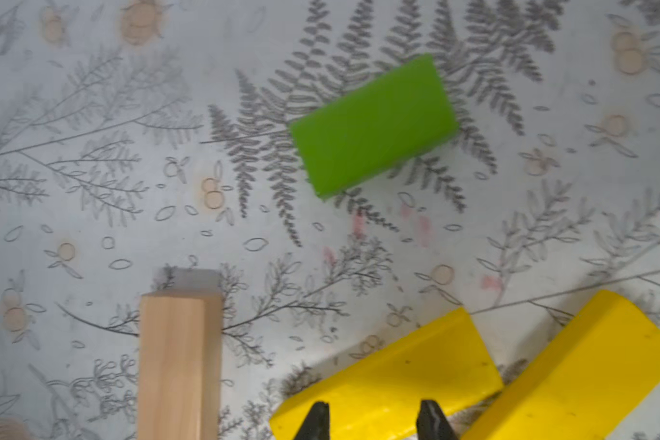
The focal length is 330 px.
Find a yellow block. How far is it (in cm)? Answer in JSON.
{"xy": [611, 355], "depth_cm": 12.0}
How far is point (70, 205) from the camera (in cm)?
15.6
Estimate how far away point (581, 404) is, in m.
0.122
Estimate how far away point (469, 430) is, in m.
0.136
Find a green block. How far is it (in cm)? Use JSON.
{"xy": [392, 120], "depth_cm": 12.6}
